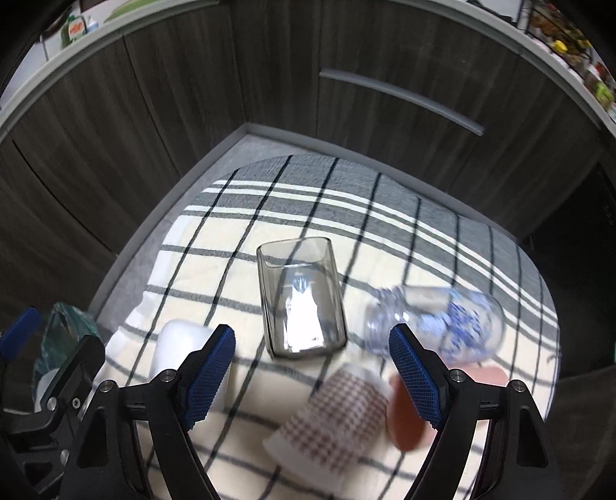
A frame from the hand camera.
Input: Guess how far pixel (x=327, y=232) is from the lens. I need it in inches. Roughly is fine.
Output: Pixel (x=327, y=232) sits about 10 inches away.
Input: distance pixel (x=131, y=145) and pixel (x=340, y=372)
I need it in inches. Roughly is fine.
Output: Best guess: 33 inches.
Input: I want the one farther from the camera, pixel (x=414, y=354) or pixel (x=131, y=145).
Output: Looks like pixel (x=131, y=145).
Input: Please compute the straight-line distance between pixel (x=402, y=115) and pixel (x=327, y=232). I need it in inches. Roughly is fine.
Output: Straight line: 27 inches.
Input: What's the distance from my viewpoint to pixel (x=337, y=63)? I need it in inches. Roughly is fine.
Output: I'd estimate 23 inches.
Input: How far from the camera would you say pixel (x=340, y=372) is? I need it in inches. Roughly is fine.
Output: The camera is 7 inches from pixel (x=340, y=372).
